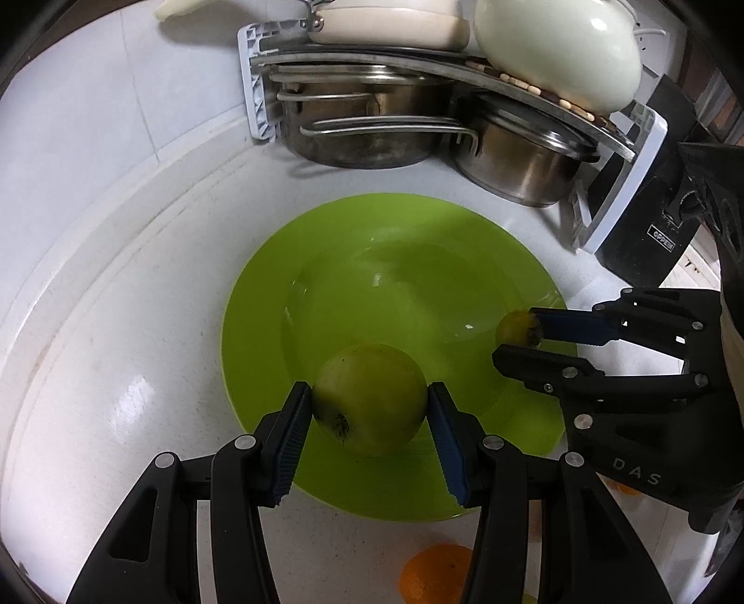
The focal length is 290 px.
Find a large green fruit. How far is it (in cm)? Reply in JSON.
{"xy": [370, 400], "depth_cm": 9.5}
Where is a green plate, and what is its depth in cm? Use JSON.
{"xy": [261, 302], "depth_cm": 16.2}
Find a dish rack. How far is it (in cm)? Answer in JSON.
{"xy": [261, 93], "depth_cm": 23.6}
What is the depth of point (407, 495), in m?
0.111
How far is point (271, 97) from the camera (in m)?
0.249
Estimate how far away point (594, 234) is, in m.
0.187
